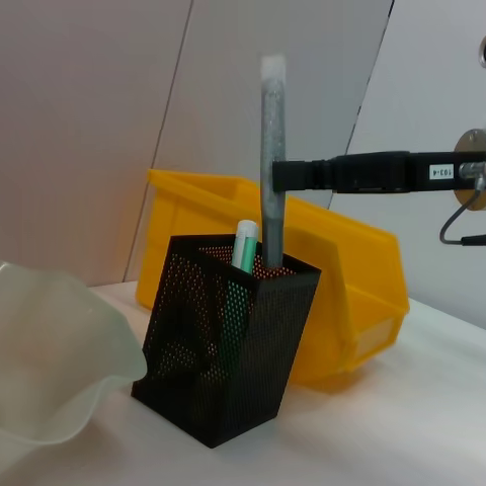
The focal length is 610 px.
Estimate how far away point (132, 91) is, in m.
0.518
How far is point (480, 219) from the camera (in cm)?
86.0
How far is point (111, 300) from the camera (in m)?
0.544
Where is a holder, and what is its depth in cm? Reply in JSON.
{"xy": [224, 353], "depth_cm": 36.1}
